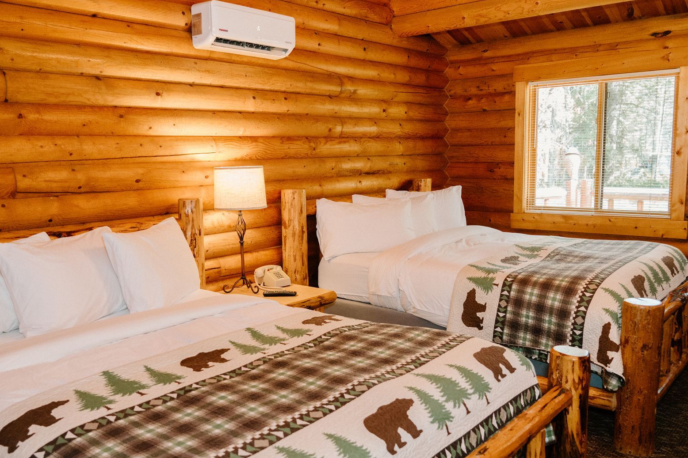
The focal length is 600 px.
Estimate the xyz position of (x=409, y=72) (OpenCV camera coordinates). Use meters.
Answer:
(0.59, -1.40, 5.47)

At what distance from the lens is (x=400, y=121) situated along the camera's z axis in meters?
5.42

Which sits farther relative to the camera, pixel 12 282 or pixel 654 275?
pixel 654 275

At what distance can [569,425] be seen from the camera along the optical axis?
7.05ft

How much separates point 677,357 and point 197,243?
285 centimetres

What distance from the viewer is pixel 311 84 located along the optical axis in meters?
4.47

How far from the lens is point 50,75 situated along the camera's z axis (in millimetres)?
2969

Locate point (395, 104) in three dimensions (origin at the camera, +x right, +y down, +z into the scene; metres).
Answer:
(0.45, -1.09, 5.33)

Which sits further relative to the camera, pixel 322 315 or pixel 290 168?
pixel 290 168

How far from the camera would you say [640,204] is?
16.4 feet

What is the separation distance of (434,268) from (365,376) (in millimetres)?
1881

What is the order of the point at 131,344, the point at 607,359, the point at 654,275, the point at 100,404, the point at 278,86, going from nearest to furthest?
the point at 100,404 < the point at 131,344 < the point at 607,359 < the point at 654,275 < the point at 278,86

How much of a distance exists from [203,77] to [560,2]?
2.56m

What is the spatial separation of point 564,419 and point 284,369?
102 centimetres

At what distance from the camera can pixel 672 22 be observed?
4.67 meters

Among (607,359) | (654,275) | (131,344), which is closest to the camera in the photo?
(131,344)

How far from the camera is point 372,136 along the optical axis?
16.8 feet

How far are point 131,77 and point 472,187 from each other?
354 centimetres

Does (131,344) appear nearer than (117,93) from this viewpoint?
Yes

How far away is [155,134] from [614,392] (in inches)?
110

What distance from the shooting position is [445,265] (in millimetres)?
3713

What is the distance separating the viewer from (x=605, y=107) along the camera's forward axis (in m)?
5.10

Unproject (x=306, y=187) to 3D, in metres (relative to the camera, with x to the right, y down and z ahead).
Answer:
(-0.28, -0.31, 4.54)
